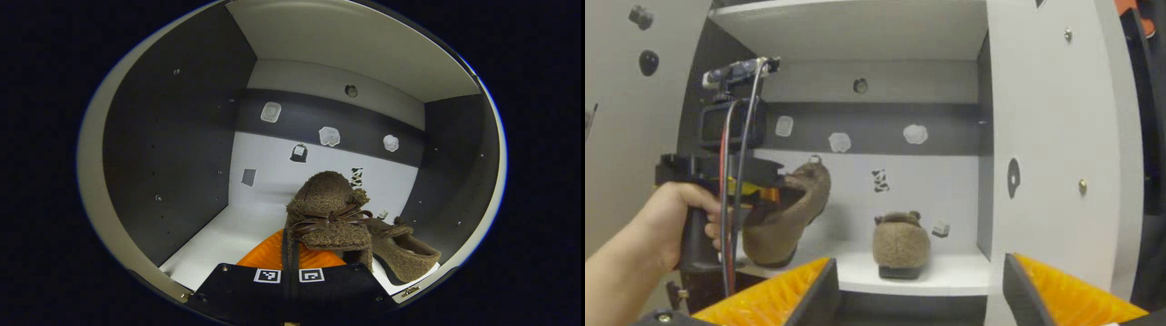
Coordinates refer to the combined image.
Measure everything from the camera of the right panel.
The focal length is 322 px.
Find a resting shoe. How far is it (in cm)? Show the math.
Position in the image: (900, 243)
Endpoints: (872, 246), (930, 246)
Span in the image = 930 - 872 = 58 px
Physical span: about 7.6 cm
Depth = focal length * physical span / span in the image = 322 * 7.6 / 58 = 42.2 cm
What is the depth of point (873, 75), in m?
0.70
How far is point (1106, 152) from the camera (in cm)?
13.4
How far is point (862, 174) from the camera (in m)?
0.66
